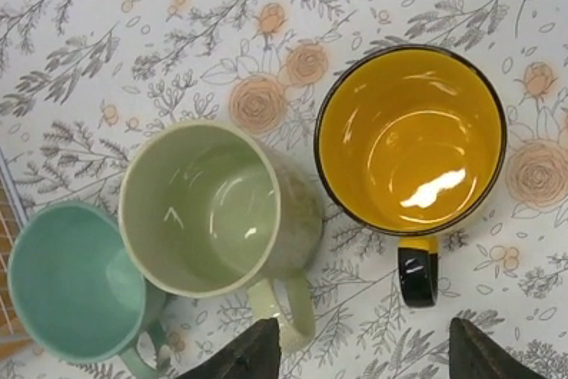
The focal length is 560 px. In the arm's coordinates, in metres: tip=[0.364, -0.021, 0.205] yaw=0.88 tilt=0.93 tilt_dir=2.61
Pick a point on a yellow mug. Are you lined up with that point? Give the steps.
Yellow mug: at (411, 145)
Going straight down, the gripper lands at: (418, 310)
Error right in the image ≈ -0.011 m
Error up in the image ≈ 0.091 m
Image right, in the arm's axes = (cos(yaw), sin(yaw)) = (cos(0.88), sin(0.88)) = (0.637, 0.771)
Image up, in the arm's axes = (-sin(yaw), cos(yaw)) = (-0.771, 0.637)
Move = error right × image right + error up × image up = -0.011 × (0.637, 0.771) + 0.091 × (-0.771, 0.637) = (-0.077, 0.049) m
New position = tip + move = (0.364, -0.021) + (-0.077, 0.049) = (0.287, 0.028) m
Distance to move = √((-0.077)² + 0.049²) = 0.091 m
Lined up (within 0.02 m)? 0.091 ≥ 0.02, so no
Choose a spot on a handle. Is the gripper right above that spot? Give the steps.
Handle: at (417, 249)
Going straight down, the gripper lands at: (418, 310)
Error right in the image ≈ 0.000 m
Error up in the image ≈ 0.028 m
Image right, in the arm's axes = (cos(yaw), sin(yaw)) = (cos(0.88), sin(0.88)) = (0.637, 0.771)
Image up, in the arm's axes = (-sin(yaw), cos(yaw)) = (-0.771, 0.637)
Move = error right × image right + error up × image up = 0.000 × (0.637, 0.771) + 0.028 × (-0.771, 0.637) = (-0.022, 0.018) m
New position = tip + move = (0.364, -0.021) + (-0.022, 0.018) = (0.342, -0.003) m
Distance to move = √((-0.022)² + 0.018²) = 0.028 m
Lined up (within 0.02 m)? 0.028 ≥ 0.02, so no
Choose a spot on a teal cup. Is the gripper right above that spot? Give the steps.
Teal cup: at (83, 299)
Going straight down, the gripper lands at: (418, 310)
Error right in the image ≈ -0.220 m
Error up in the image ≈ 0.001 m
Image right, in the arm's axes = (cos(yaw), sin(yaw)) = (cos(0.88), sin(0.88)) = (0.637, 0.771)
Image up, in the arm's axes = (-sin(yaw), cos(yaw)) = (-0.771, 0.637)
Move = error right × image right + error up × image up = -0.220 × (0.637, 0.771) + 0.001 × (-0.771, 0.637) = (-0.141, -0.169) m
New position = tip + move = (0.364, -0.021) + (-0.141, -0.169) = (0.223, -0.190) m
Distance to move = √((-0.141)² + (-0.169)²) = 0.220 m
Lined up (within 0.02 m)? 0.220 ≥ 0.02, so no
